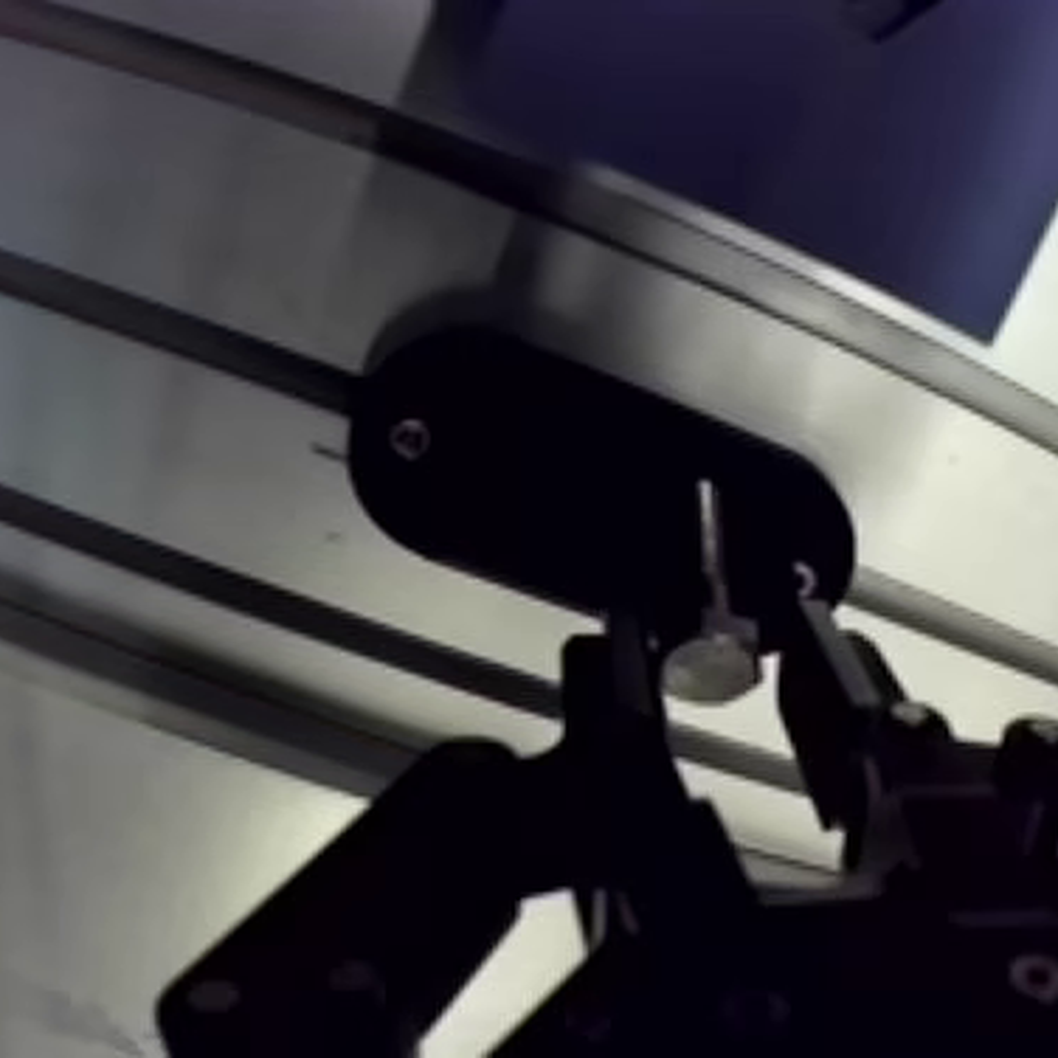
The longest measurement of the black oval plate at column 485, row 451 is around 10.4 cm.
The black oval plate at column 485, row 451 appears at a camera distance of 20.1 cm.
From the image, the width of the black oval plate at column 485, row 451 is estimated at 4.4 cm.
